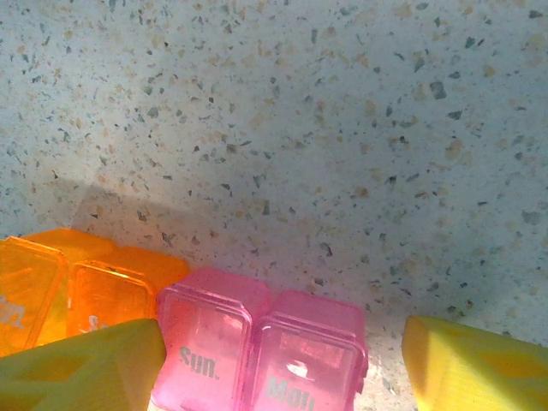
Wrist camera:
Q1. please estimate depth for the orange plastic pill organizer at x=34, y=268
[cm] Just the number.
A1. 9.8

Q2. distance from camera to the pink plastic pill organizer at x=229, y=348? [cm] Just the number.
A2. 8.9

